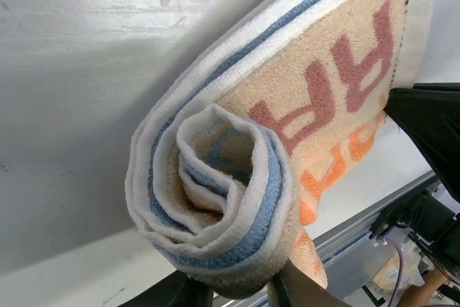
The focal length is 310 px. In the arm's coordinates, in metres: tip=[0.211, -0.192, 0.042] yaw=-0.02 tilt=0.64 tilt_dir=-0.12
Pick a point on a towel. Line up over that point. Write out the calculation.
Towel: pixel (274, 114)
Spot straight below the gripper: (207, 201)
Gap right in the picture ≈ 0.027 m
Gap up in the picture ≈ 0.056 m
Picture right, in the arm's axes = (cos(yaw), sin(yaw)) = (cos(-0.02), sin(-0.02)) = (1.000, -0.020)
Picture up, in the arm's axes = (-sin(yaw), cos(yaw)) = (0.020, 1.000)
Move = gap right × picture right + gap up × picture up = 0.027 × (1.000, -0.020) + 0.056 × (0.020, 1.000) = (0.028, 0.055) m
Goal = tip + move = (0.211, -0.192) + (0.028, 0.055) = (0.239, -0.137) m
Distance to move = √(0.028² + 0.055²) = 0.062 m
Lined up before the move (within 0.02 m)? 0.062 ≥ 0.02, so no
